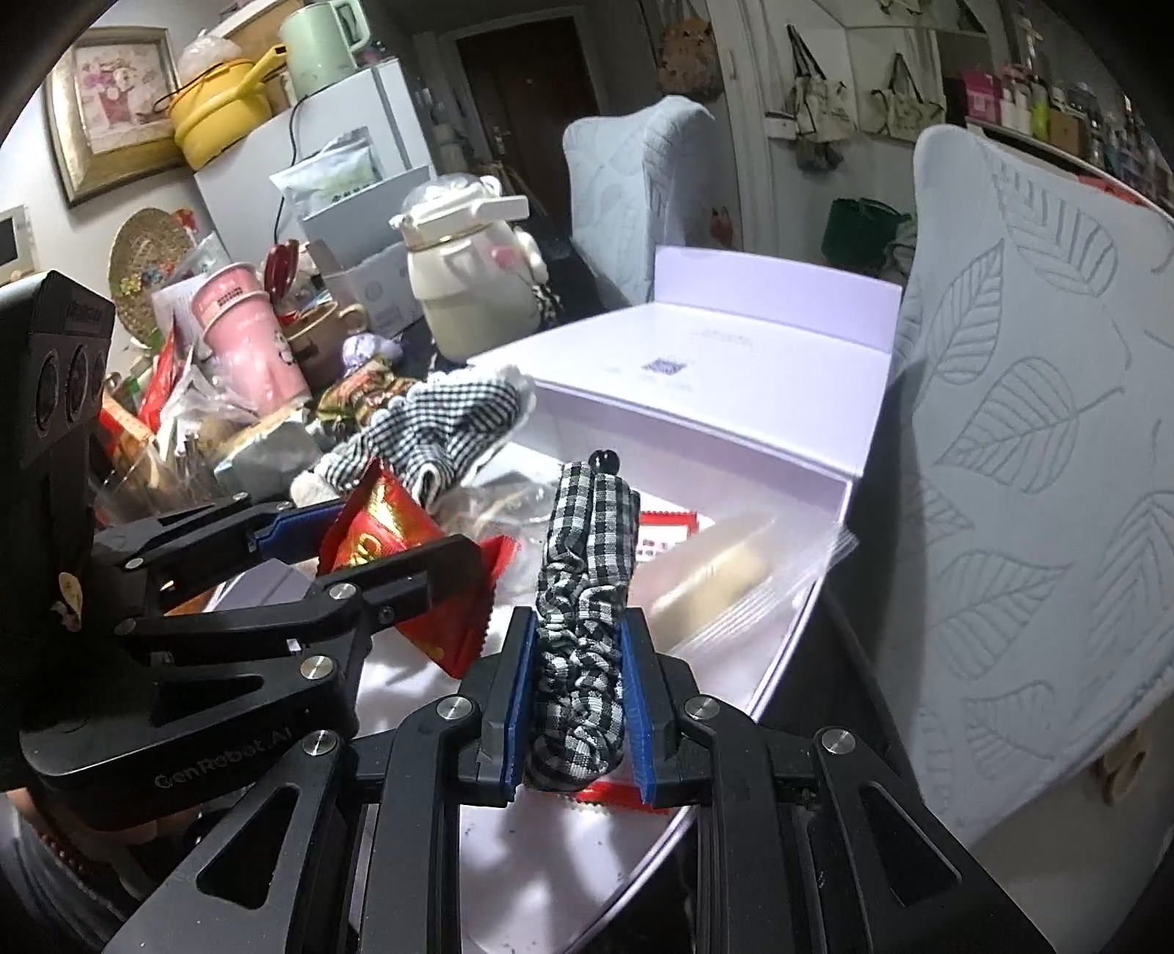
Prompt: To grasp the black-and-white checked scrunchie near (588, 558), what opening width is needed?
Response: About 2.0 cm.

